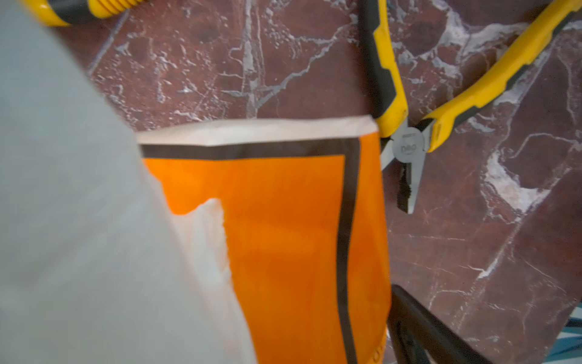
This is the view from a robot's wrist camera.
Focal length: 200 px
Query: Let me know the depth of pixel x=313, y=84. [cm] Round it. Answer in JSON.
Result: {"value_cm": 13}
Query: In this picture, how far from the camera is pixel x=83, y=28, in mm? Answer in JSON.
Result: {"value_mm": 114}
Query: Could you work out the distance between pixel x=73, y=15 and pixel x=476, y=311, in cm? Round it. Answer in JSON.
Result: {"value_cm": 34}
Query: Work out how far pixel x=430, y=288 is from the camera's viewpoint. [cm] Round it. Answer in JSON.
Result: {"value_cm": 17}
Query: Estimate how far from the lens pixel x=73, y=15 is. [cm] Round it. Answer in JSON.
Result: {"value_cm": 10}
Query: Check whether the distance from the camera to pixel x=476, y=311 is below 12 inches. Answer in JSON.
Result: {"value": true}
